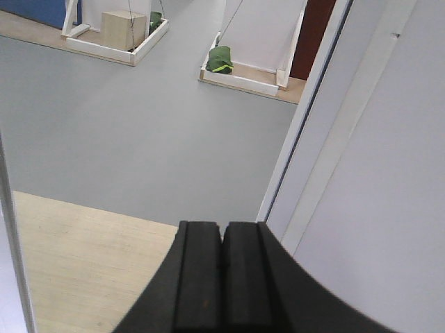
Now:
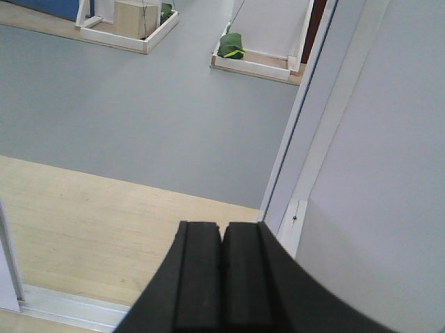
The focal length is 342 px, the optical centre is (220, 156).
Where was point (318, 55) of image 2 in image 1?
[292, 157]
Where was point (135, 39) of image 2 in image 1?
[123, 51]
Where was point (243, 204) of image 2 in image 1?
hidden
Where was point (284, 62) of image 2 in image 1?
[273, 75]
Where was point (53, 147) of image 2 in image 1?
[34, 172]
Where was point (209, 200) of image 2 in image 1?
hidden
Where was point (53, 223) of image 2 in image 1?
[31, 259]
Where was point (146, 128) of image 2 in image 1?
[130, 150]
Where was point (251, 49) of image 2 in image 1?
[239, 61]
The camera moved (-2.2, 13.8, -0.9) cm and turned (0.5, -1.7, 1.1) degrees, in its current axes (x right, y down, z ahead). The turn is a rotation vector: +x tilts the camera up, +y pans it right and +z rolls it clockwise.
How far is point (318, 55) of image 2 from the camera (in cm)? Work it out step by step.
Match in image 1: (292, 157)
Lens distortion: small
Without the rotation = (292, 157) rotated by (-0.5, 1.7, -1.1) degrees = (303, 159)
Disparity in y = 159 - 55 = 104 px
Pixels from centre = 159 - 156 = 3 px
Depth = (focal length · move down - pixels from centre · move ahead) / disparity = (342 · 13.8 - 3 · (-0.9)) / 104 = (4719.6 - (-2.7)) / 104 = 4722.3 / 104 = 45.4 cm
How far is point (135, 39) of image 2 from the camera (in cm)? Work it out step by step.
Match in image 1: (123, 51)
Lens distortion: small
Without the rotation = (123, 51) rotated by (-0.5, 1.7, -1.1) degrees = (132, 57)
Disparity in y = 57 - 39 = 18 px
Pixels from centre = 57 - 156 = -99 px
Depth = (focal length · move down - pixels from centre · move ahead) / disparity = (342 · 13.8 - (-99) · (-0.9)) / 18 = (4719.6 - 89.1) / 18 = 4630.5 / 18 = 257.2 cm
